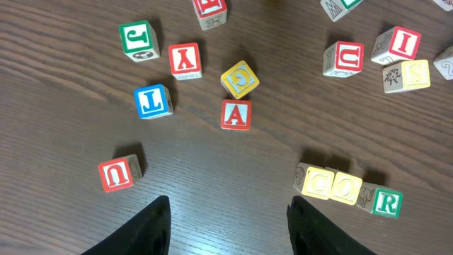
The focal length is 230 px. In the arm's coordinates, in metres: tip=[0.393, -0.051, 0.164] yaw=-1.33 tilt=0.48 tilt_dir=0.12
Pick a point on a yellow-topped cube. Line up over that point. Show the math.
Yellow-topped cube: at (239, 81)
Spot straight below the gripper: (218, 160)
Error right in the picture: about 0.020 m
Error up in the picture: about 0.085 m
Picture right, in the arm's axes = (cos(yaw), sin(yaw)) = (cos(-1.33), sin(-1.33)) = (0.238, -0.971)
Picture up, in the arm's axes = (-sin(yaw), cos(yaw)) = (0.971, 0.238)
Move = error right * picture right + error up * picture up = 0.020 * (0.238, -0.971) + 0.085 * (0.971, 0.238) = (0.087, 0.001) m
New position = tip + move = (0.393, -0.051) + (0.087, 0.001) = (0.480, -0.050) m
Length of the move = sqrt(0.087^2 + 0.001^2) = 0.087 m
Lined up before the move (within 0.02 m)? 0.087 >= 0.02, so no
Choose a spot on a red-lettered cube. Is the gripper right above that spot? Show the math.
Red-lettered cube: at (120, 171)
Spot straight below the gripper: (218, 160)
Error right in the picture: about -0.099 m
Error up in the picture: about -0.009 m
Picture right, in the arm's axes = (cos(yaw), sin(yaw)) = (cos(-1.33), sin(-1.33)) = (0.238, -0.971)
Picture up, in the arm's axes = (-sin(yaw), cos(yaw)) = (0.971, 0.238)
Move = error right * picture right + error up * picture up = -0.099 * (0.238, -0.971) + (-0.009) * (0.971, 0.238) = (-0.032, 0.094) m
New position = tip + move = (0.393, -0.051) + (-0.032, 0.094) = (0.361, 0.043) m
Length of the move = sqrt((-0.032)^2 + 0.094^2) = 0.099 m
Lined up (within 0.02 m)? 0.099 >= 0.02, so no
